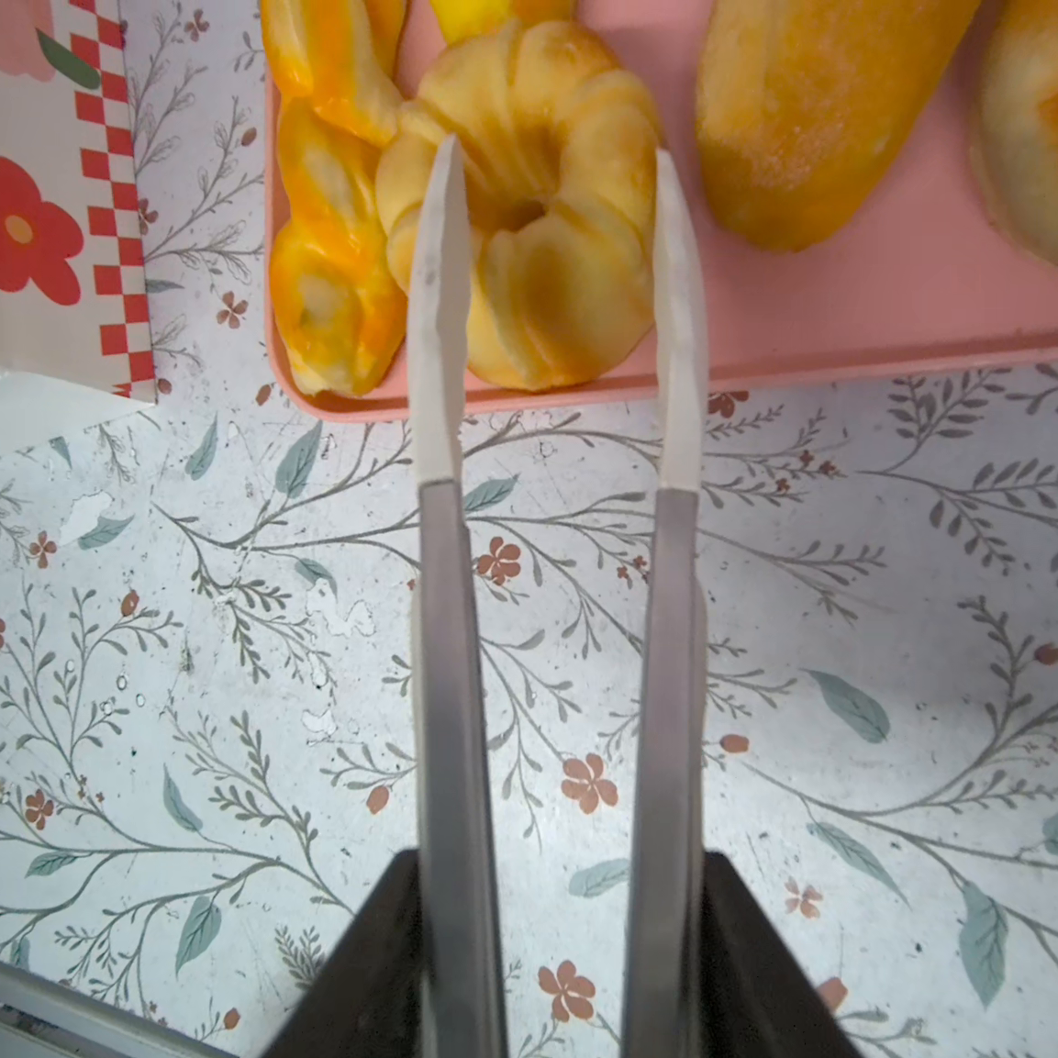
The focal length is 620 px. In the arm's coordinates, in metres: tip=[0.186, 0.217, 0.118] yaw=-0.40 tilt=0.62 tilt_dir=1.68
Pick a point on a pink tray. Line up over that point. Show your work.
Pink tray: pixel (915, 292)
Going straight down, the gripper lands at: (558, 886)
Error right in the image: about 0.073 m
Error up in the image: about 0.120 m
Image right, in the arm's axes = (cos(yaw), sin(yaw)) = (cos(-0.40), sin(-0.40)) = (0.921, -0.389)
Image up, in the arm's axes = (-sin(yaw), cos(yaw)) = (0.389, 0.921)
Move = error right * image right + error up * image up = 0.073 * (0.921, -0.389) + 0.120 * (0.389, 0.921) = (0.114, 0.082) m
New position = tip + move = (0.186, 0.217) + (0.114, 0.082) = (0.300, 0.299) m
Distance to move = sqrt(0.114^2 + 0.082^2) = 0.140 m
Lined up before moving (within 0.02 m)? 0.140 >= 0.02, so no
